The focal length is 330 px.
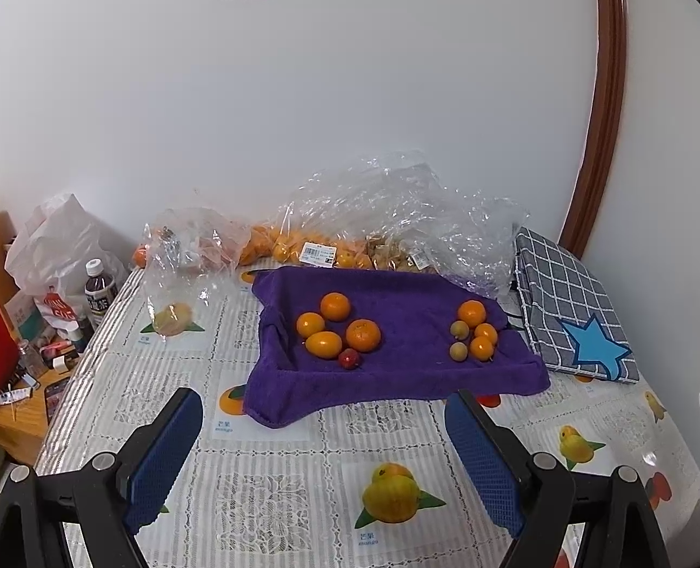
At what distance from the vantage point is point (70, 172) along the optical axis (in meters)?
0.488

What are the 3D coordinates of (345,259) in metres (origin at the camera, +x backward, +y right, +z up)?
(-0.548, -0.007, 0.040)

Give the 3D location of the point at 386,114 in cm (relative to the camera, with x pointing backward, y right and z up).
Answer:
(-55.8, 7.2, 31.3)

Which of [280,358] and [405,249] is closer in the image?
[280,358]

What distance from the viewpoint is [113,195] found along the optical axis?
0.540 m

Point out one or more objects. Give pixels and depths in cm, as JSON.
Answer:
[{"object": "dark bottle", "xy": [100, 288], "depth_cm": 43.4}, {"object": "purple towel", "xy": [399, 358], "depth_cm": 40.3}]

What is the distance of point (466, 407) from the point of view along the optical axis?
3.90 inches

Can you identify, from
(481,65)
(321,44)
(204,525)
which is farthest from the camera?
(481,65)

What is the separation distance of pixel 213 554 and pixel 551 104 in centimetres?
92.2

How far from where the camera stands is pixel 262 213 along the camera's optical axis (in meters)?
0.624

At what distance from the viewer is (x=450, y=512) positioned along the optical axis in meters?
0.242

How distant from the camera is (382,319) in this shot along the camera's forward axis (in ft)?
1.530

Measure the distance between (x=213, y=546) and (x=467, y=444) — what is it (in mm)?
232

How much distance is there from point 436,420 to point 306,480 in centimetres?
15.7

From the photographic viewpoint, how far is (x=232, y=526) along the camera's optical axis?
20.5 cm

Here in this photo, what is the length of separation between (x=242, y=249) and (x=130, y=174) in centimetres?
31.0

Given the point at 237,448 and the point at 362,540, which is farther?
the point at 237,448

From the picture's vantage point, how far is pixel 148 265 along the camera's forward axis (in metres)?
0.400
